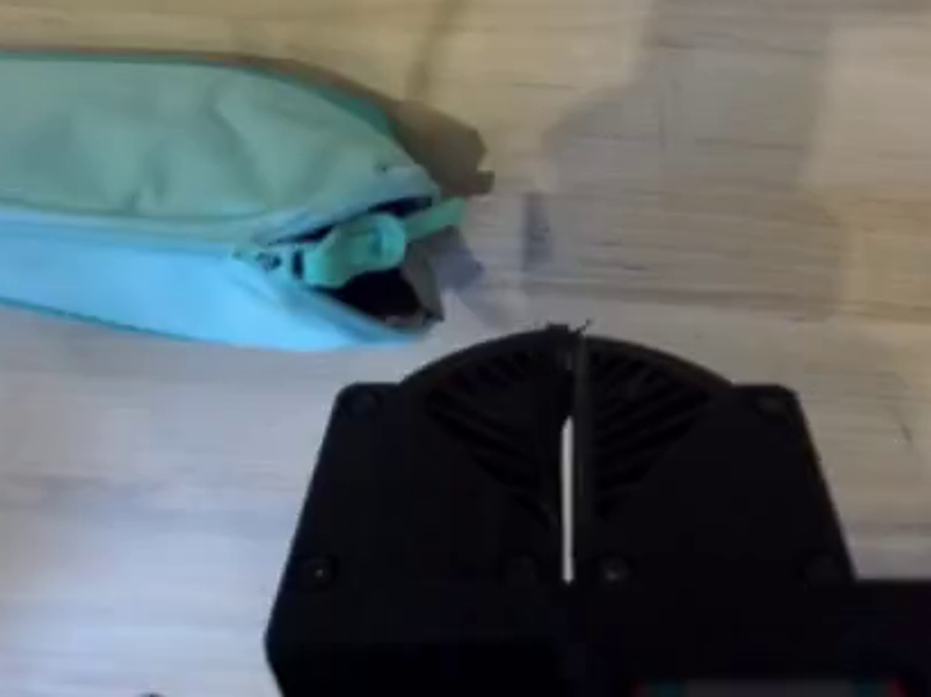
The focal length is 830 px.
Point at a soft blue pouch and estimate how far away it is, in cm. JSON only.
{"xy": [169, 196], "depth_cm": 21.5}
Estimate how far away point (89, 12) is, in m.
0.279
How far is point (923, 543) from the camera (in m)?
0.331
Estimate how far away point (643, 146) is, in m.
0.286
